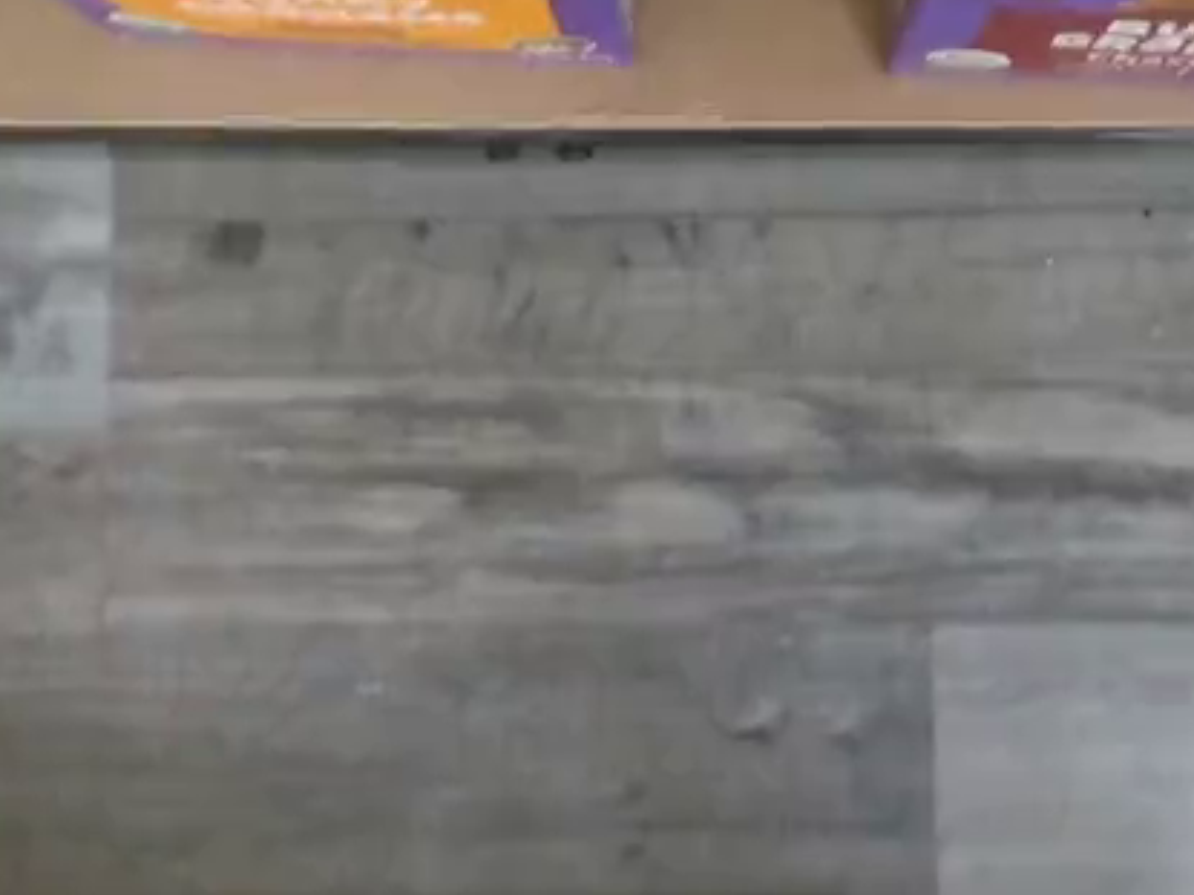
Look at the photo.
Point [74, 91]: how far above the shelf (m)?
0.000 m
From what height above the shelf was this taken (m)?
0.462 m
